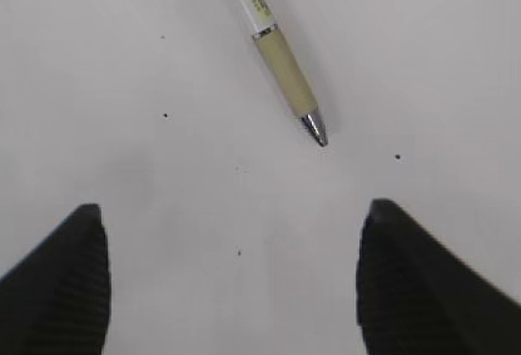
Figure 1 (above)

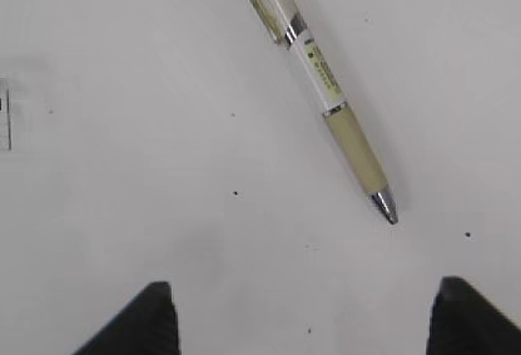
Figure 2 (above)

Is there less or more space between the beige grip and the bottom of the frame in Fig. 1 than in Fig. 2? More
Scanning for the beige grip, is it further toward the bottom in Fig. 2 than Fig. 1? Yes
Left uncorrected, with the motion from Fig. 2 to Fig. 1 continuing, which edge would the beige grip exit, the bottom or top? Top
